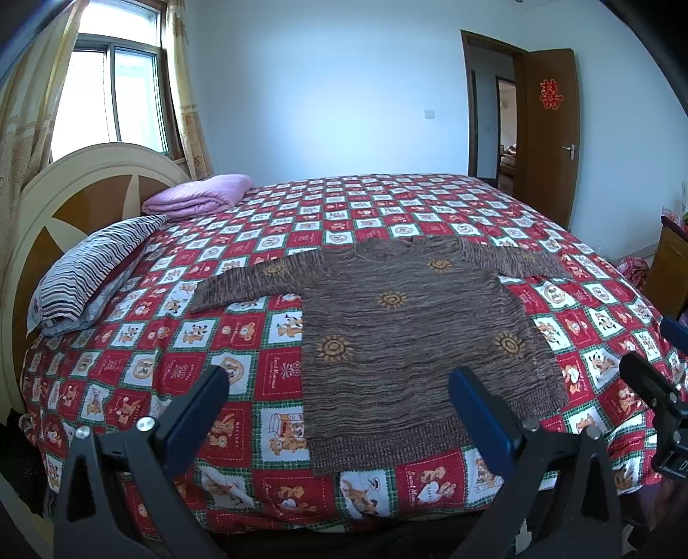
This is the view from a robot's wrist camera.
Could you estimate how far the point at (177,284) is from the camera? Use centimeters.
53.4 cm
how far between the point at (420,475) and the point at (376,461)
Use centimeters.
5.1 cm
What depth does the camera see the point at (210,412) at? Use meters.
0.083 m
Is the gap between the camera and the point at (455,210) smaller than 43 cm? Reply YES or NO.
NO
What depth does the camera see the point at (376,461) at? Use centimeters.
23.0 cm
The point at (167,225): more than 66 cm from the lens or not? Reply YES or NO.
YES
